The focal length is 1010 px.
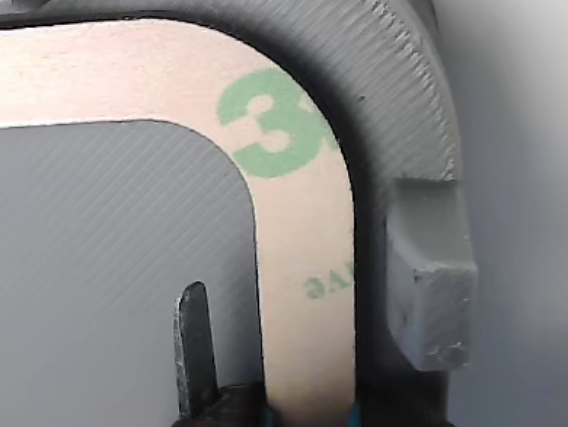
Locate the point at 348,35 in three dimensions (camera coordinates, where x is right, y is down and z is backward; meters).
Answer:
(0.007, -0.019, -0.105)

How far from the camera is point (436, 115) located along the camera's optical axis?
108 millimetres

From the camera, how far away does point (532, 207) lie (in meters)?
0.17

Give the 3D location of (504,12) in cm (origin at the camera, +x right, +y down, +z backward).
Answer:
(3.5, -3.2, -15.5)

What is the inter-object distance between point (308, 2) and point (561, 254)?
0.09 m

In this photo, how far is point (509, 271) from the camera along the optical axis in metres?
0.17

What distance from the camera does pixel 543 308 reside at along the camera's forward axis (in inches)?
6.99

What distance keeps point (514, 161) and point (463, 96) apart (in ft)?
0.05

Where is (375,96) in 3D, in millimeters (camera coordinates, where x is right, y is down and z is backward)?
(10, -13, -108)

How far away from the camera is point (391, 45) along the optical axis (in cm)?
10.5

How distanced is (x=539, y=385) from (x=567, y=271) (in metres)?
0.03

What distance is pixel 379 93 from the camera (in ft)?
0.35

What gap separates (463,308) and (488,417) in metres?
0.10

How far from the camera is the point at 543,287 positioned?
176 millimetres

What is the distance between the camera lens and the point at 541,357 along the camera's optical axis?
0.18 metres

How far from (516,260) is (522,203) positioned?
0.01 meters

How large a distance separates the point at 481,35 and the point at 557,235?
0.04m

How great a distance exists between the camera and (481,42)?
15.8 cm
